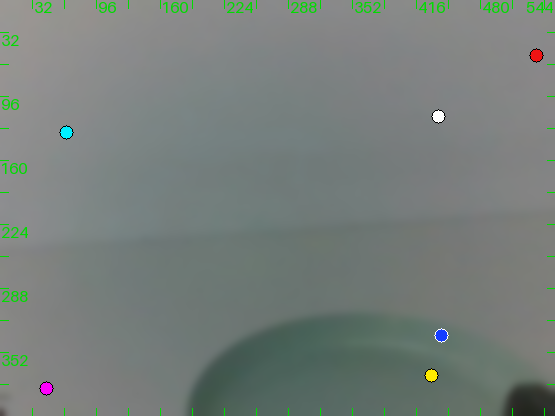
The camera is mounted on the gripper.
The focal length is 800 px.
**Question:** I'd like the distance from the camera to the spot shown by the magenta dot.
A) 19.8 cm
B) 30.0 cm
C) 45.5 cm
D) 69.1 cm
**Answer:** C

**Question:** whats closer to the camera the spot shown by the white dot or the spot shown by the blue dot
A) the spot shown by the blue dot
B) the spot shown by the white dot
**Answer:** A

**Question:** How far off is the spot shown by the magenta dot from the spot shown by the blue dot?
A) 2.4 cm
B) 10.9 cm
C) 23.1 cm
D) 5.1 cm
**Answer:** C

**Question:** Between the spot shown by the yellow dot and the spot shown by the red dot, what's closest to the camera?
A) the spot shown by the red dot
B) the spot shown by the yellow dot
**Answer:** B

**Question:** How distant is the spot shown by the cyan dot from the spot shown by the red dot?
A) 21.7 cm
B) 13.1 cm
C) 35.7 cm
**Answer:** C

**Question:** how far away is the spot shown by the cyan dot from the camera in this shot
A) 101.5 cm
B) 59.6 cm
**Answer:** B

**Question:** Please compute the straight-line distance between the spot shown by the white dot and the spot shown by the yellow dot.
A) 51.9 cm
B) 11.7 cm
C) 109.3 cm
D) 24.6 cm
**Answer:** D

